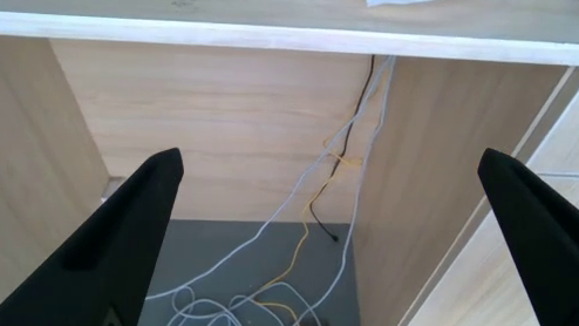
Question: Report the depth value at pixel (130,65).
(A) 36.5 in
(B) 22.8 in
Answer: (A) 36.5 in

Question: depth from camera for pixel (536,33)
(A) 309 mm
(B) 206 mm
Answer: (A) 309 mm

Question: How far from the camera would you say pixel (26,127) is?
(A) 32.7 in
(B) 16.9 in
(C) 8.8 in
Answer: (A) 32.7 in

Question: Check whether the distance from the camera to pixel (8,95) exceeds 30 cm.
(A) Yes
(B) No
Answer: (A) Yes

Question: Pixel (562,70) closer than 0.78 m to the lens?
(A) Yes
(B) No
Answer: (A) Yes

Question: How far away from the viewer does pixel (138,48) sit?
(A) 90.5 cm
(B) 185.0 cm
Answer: (A) 90.5 cm

